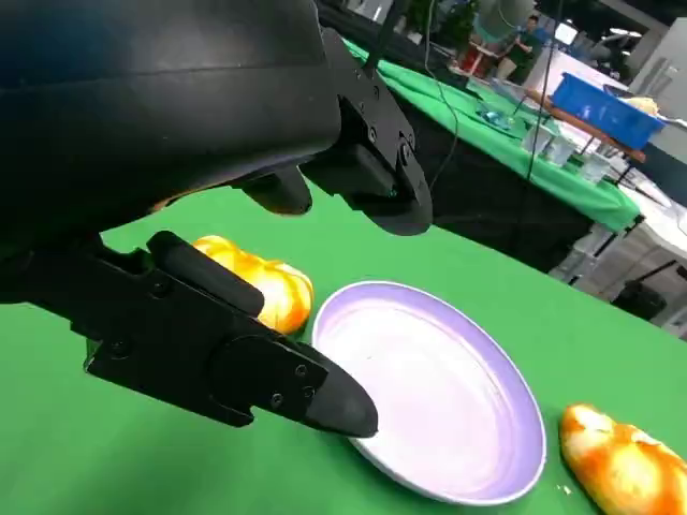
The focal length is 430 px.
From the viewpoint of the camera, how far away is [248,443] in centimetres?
24.5

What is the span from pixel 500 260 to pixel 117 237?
49.1cm

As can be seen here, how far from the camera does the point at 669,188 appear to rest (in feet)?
4.57

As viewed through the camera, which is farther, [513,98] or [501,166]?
[513,98]

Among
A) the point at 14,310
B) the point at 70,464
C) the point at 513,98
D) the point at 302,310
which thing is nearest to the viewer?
the point at 70,464

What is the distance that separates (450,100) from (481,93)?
28.8 centimetres

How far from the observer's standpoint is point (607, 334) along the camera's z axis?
55.5cm

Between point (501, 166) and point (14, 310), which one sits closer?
point (14, 310)

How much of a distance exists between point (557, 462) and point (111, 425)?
12.49 inches

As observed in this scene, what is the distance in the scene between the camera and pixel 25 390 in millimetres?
220

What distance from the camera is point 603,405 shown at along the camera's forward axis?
42.0cm

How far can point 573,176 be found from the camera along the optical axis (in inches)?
35.41

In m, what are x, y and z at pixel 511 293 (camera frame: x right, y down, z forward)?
(0.206, 0.044, 0.537)

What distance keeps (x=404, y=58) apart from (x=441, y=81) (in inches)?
4.50

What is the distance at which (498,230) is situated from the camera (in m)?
0.97

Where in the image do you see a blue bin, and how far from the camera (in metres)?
(605,113), 0.909 metres

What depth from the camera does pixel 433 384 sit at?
34.1 centimetres

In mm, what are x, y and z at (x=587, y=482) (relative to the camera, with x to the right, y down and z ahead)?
(176, 165, 308)
